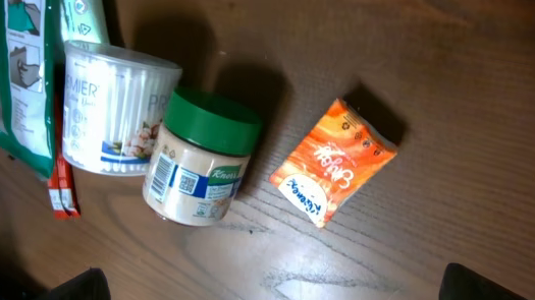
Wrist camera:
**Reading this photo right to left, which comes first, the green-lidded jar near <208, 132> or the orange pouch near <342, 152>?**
the orange pouch

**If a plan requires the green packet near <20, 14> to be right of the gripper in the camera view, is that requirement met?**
no

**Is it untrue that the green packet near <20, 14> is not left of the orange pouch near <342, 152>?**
yes

